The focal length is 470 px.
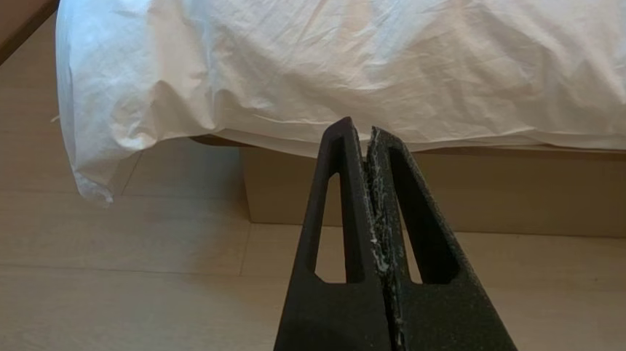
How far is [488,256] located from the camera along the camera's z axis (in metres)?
0.946

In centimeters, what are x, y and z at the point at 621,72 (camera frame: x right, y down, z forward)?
(38.0, -12.7, 56.0)

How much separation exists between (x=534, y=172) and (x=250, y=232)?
22.43 inches

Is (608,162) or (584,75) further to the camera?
(608,162)

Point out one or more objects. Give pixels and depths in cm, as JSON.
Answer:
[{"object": "duvet", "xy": [410, 14], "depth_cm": 56.0}]

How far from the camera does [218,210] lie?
103.9 centimetres

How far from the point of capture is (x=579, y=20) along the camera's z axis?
0.545 m

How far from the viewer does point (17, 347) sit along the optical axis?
82.8 cm

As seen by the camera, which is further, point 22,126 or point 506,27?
point 22,126

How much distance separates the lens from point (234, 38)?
57.8 centimetres

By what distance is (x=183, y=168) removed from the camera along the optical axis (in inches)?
44.36

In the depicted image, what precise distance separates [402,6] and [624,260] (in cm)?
74.8

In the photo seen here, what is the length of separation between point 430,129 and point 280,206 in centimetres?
41.9

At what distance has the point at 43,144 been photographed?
1190 millimetres

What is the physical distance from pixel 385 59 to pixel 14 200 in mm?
914

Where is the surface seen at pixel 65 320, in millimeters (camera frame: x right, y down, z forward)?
(-438, 258, 861)

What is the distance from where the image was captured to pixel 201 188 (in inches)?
42.55

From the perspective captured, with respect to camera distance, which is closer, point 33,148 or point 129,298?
point 129,298
